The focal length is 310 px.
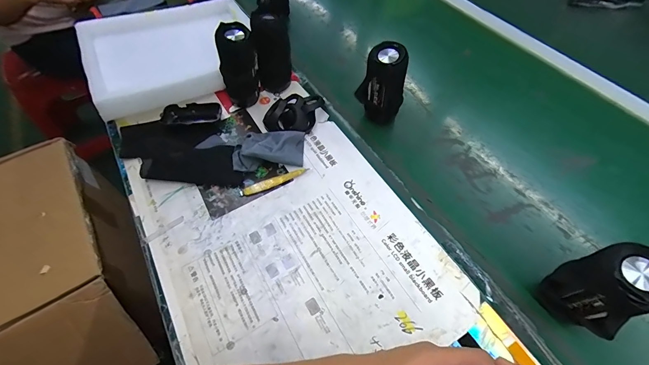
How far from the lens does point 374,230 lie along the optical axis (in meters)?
0.472

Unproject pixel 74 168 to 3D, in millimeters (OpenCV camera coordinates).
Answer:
(-491, -27, 604)

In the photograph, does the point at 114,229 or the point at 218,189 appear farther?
the point at 114,229

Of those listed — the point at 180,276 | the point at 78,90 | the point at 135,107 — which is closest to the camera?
the point at 180,276

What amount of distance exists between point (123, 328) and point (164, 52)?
2.200 ft

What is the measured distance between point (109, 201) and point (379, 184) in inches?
22.53

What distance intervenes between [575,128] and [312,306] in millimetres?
568

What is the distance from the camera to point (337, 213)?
49.1 cm

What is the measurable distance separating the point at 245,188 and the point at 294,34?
65.4 cm

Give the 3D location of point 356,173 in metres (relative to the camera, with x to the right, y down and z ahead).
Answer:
(0.055, -0.015, 0.528)

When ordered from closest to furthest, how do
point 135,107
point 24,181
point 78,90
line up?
point 135,107 < point 24,181 < point 78,90

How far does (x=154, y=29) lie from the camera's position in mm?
752

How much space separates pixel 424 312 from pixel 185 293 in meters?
0.325

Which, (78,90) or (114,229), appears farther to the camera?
(78,90)

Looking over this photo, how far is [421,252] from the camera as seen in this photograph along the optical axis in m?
0.450

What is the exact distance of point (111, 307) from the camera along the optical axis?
0.503 metres

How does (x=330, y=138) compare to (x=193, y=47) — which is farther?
(x=193, y=47)

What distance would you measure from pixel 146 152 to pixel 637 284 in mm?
691

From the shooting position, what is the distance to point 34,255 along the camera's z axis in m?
0.710

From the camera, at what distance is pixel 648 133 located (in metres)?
0.536

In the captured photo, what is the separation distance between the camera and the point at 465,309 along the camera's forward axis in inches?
15.87

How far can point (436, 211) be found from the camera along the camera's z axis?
1.591 ft

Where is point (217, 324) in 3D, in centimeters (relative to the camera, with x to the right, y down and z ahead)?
(-14.0, 18.6, 40.3)
